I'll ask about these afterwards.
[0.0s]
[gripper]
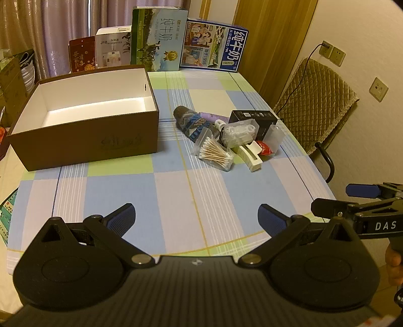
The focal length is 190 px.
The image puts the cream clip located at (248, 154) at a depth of 43.7 cm.
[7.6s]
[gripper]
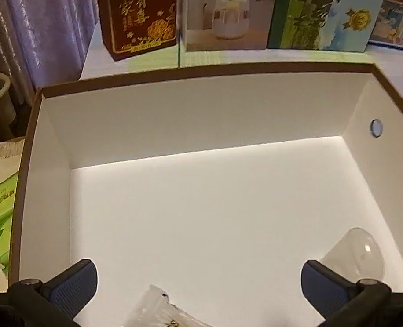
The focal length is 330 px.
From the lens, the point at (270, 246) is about 30.5 cm away.
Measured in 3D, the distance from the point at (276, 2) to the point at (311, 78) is 21.1 cm.
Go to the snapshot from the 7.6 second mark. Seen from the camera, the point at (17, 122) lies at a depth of 141.0 cm.
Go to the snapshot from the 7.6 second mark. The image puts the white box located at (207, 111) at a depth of 32.3 cm.
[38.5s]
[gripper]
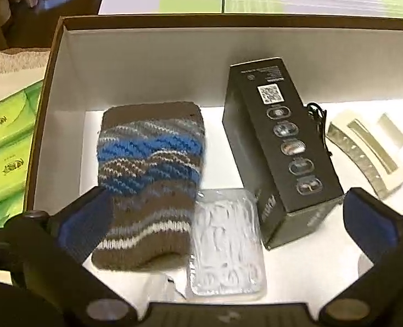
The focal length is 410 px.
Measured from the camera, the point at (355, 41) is 31.4 cm away.
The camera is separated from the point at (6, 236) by 9.1 cm.
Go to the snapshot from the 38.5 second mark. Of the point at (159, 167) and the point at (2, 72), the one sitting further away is the point at (2, 72).
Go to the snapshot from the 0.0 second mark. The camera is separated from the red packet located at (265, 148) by 45.8 cm.
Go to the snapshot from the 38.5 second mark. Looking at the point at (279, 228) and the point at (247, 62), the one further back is the point at (247, 62).
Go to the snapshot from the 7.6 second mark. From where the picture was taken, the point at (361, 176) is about 36.2 cm away.
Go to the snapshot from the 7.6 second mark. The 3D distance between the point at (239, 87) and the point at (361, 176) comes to 18.8 cm.
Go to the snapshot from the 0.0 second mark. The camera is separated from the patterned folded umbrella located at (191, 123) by 45.1 cm.
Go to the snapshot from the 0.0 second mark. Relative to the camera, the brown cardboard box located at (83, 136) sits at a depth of 31.8 cm.
